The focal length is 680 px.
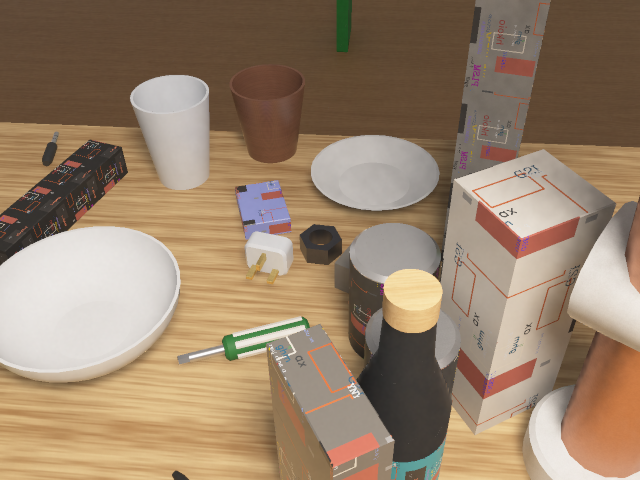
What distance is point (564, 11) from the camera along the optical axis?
3079mm

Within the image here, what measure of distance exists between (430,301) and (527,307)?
146 mm

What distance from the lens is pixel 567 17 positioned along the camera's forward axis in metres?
3.031

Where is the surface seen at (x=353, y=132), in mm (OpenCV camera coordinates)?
(116, -372, 2359)

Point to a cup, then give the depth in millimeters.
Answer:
(269,117), 782 millimeters

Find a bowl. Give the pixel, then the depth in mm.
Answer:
[85,303], 659 mm

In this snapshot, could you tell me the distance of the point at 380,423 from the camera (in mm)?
355

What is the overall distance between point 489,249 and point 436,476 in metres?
0.150

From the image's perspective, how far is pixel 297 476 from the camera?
432 millimetres

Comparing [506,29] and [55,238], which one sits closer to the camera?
[506,29]

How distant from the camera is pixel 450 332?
0.470 m

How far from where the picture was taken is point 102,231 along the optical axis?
2.191 ft

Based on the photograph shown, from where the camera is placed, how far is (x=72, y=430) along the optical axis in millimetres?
558

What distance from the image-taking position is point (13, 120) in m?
2.457

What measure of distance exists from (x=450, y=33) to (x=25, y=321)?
2.628 meters

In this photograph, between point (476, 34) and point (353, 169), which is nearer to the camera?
point (476, 34)

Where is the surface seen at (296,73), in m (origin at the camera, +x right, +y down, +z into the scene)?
(-0.028, -0.199, 0.816)

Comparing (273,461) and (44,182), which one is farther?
(44,182)

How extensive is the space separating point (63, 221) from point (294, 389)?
0.461 meters
